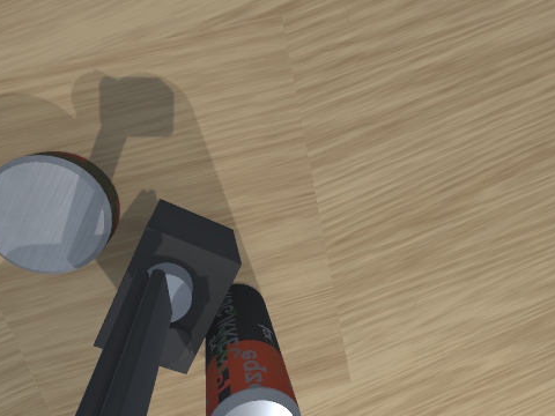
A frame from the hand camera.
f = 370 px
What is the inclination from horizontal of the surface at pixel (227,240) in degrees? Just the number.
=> 90
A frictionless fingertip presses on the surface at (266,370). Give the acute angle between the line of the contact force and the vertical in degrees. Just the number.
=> 90
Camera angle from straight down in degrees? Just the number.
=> 18
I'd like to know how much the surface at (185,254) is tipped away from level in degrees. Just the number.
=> 0
